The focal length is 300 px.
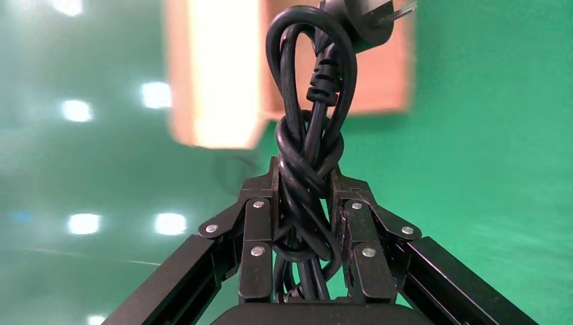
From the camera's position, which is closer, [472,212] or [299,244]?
[299,244]

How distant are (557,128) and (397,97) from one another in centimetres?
18.5

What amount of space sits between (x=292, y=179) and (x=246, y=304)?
71 millimetres

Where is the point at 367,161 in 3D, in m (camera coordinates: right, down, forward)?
(0.113, -0.007, 0.414)

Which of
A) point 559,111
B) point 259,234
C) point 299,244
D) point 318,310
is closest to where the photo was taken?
point 318,310

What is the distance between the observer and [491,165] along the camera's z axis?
1.200ft

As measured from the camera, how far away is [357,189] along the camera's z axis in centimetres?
13.4

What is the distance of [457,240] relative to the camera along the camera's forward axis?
1.261ft

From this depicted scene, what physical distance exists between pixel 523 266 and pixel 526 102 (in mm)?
204

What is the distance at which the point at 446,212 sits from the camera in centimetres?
38.3

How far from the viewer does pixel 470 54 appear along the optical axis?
1.205 feet

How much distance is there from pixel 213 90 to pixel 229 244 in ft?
1.273

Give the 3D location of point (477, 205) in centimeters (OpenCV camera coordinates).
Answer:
(24.3, 5.0, 37.3)

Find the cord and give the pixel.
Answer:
(307, 156)

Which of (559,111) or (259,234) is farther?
(559,111)

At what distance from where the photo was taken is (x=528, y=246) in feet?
1.190

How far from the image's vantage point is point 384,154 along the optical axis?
405mm

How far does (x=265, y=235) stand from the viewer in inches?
3.98
